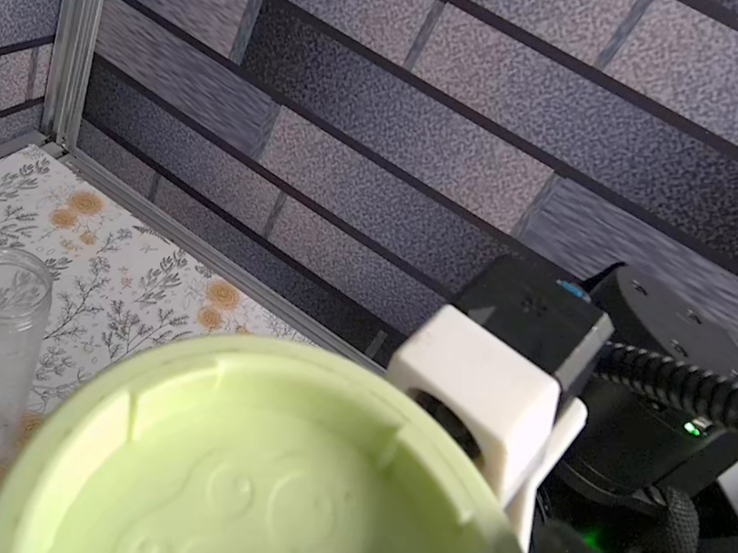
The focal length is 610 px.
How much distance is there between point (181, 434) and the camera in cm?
9.3

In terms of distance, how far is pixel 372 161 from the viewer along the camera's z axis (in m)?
0.684

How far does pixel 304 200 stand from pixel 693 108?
0.391 meters

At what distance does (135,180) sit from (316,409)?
784 millimetres

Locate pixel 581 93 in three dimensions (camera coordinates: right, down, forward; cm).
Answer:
(18.7, -16.0, 59.4)

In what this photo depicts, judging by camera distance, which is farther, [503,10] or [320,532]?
[503,10]

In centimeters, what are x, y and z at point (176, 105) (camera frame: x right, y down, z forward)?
(-24.4, -20.2, 72.7)

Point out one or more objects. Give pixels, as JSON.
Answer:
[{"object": "tall slim clear jar", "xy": [4, 363]}]

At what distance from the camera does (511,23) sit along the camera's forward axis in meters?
0.580

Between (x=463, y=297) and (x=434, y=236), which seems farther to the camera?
(x=434, y=236)

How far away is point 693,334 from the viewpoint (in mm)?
238

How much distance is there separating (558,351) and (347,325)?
66.2cm

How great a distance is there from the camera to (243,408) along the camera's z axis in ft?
0.323

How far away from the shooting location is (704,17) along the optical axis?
54.3cm

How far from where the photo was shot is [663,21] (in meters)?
0.550

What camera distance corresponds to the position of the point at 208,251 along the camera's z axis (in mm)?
769

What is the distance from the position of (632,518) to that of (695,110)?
43.0 centimetres
